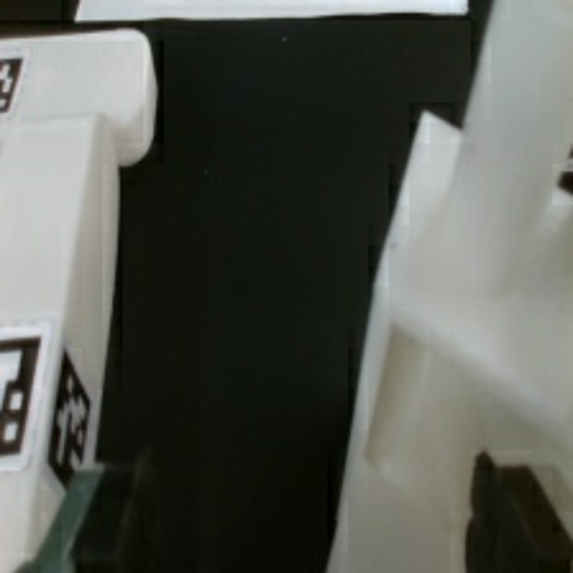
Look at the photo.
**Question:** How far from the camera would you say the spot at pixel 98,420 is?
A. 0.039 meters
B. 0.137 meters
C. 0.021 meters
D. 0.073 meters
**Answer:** B

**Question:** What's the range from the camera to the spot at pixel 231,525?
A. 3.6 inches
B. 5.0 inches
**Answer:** B

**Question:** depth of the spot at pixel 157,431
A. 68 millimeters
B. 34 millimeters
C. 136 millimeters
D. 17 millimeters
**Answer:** C

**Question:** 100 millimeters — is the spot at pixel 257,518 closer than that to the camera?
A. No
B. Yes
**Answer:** A

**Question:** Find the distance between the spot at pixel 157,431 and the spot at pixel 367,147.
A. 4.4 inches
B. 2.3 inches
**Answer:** A

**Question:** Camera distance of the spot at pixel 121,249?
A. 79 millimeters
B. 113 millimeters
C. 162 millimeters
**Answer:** C

